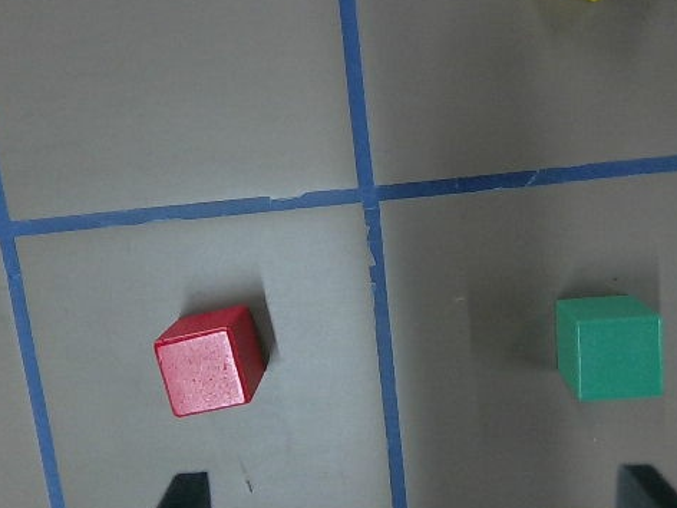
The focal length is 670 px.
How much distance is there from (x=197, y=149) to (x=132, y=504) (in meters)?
0.254

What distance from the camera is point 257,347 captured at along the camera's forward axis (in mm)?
441

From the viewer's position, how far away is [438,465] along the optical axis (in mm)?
454

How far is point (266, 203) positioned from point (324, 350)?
0.106 metres

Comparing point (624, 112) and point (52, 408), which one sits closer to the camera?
point (624, 112)

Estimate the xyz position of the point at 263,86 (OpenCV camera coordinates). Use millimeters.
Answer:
(-47, -104, 414)

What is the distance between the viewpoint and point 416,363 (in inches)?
17.39

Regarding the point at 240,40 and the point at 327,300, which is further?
the point at 327,300

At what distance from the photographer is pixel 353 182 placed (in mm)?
421

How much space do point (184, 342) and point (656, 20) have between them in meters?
0.340

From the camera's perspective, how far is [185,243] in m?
0.437

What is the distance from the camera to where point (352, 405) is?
451 millimetres

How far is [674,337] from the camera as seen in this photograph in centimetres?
42.6

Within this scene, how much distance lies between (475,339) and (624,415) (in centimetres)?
11.2

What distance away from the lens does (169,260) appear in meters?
0.440

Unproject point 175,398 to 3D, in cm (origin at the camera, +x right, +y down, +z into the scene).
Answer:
(-9.8, 8.7, 40.5)

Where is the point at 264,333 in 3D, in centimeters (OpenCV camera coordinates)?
(-4.9, 5.3, 44.6)

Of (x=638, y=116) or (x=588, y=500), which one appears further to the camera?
(x=588, y=500)

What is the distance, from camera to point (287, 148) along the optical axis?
42.0cm

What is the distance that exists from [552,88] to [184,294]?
269 mm

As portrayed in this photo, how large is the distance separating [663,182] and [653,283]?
64 millimetres
